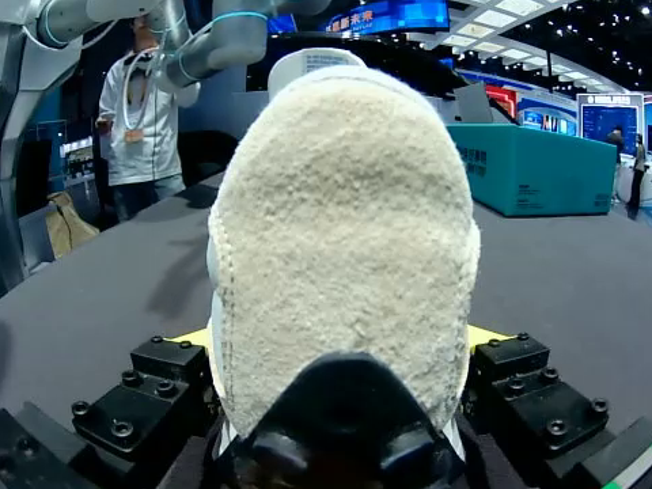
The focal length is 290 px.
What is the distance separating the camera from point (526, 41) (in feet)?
14.014

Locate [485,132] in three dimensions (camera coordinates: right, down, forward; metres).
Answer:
(0.271, -0.186, 0.408)

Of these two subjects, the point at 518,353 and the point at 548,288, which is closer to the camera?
the point at 518,353

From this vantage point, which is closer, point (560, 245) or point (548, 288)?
point (548, 288)

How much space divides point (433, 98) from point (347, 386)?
9.282 ft

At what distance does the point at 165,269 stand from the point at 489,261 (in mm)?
314

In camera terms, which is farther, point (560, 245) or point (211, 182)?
point (211, 182)

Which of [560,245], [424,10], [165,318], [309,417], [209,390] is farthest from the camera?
[424,10]

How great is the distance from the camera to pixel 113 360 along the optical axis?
0.130 meters

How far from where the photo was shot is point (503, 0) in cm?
330.8

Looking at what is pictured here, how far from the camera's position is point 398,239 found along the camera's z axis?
0.193 ft

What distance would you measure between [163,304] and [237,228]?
17.7cm

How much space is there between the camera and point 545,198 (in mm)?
359

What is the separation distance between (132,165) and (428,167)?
1.499m

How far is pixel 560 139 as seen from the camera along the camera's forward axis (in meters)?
0.318

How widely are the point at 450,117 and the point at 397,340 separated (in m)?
2.842

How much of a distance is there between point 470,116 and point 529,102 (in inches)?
263.52

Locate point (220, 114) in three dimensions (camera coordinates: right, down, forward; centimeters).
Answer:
(-100.0, -118.9, 237.1)

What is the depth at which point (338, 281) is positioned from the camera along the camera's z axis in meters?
0.058

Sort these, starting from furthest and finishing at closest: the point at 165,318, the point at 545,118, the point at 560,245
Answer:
the point at 545,118 → the point at 560,245 → the point at 165,318

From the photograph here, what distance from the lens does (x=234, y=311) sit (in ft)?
0.196

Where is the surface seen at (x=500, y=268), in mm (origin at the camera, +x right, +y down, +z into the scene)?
(162, 25, 233)

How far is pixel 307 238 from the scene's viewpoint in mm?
59
